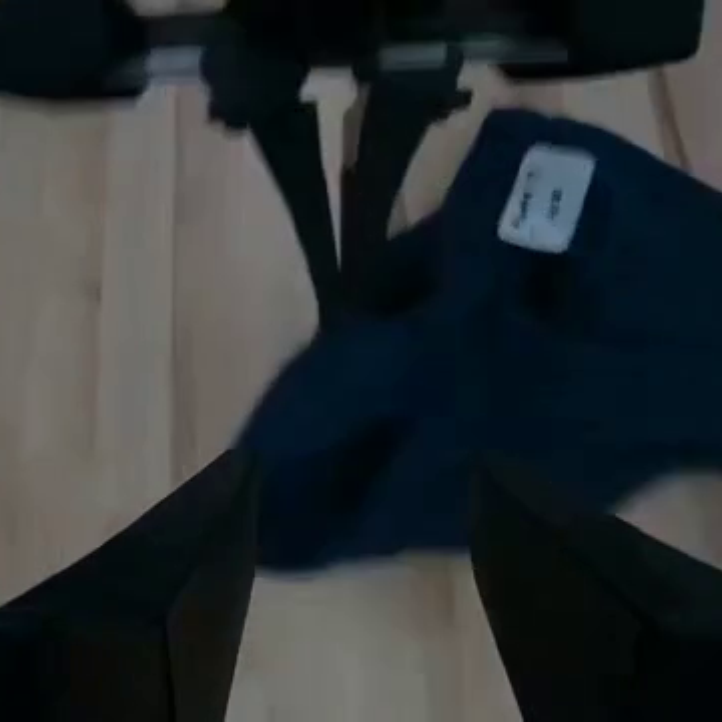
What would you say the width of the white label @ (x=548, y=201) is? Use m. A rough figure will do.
approx. 0.03 m
